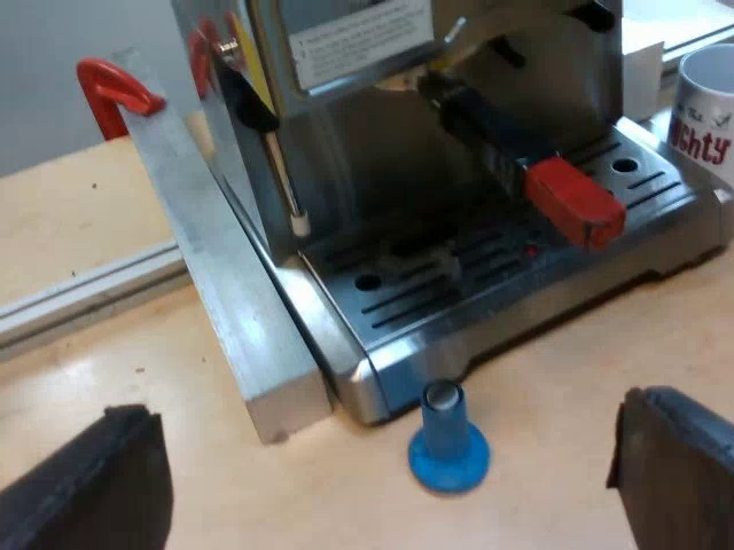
Could you estimate how far the coffee machine at pixel x=379, y=138 is from the camera? Measure in centimeters. Answer in a sentence.
From the viewpoint of this photo, the coffee machine at pixel x=379, y=138 is 49.0cm away.
Estimate, in the real 3D scene, the distance from the point at x=469, y=455 to the handle at pixel x=487, y=126. Measure in centimeters. Answer in a sentence.
Measured point to point, the point at x=469, y=455 and the handle at pixel x=487, y=126 are 19.6cm apart.
Of the wooden table at pixel x=596, y=378 and the red clamp at pixel x=115, y=92, which one is farther from the camera? Answer in a sentence.
Given the red clamp at pixel x=115, y=92 and the wooden table at pixel x=596, y=378, the farther one from the lens is the red clamp.
How do the blue tamper at pixel x=450, y=441 and the metal bar at pixel x=218, y=287 compare, which is closer to the camera? Answer in a sentence.
Between the blue tamper at pixel x=450, y=441 and the metal bar at pixel x=218, y=287, the one that comes first in depth is the blue tamper.
Checking: how far is the mug at pixel x=705, y=115 from my camera right now? Measure in centimeters. Answer in a sentence.
The z-distance from the camera to the mug at pixel x=705, y=115 is 53.7cm.
How much more depth does the drip tray at pixel x=482, y=292 have than the handle at pixel x=487, y=126? Measure in centimeters. Answer in a sentence.
The additional distance from the camera to the drip tray at pixel x=482, y=292, beyond the handle at pixel x=487, y=126, is 11.6cm.
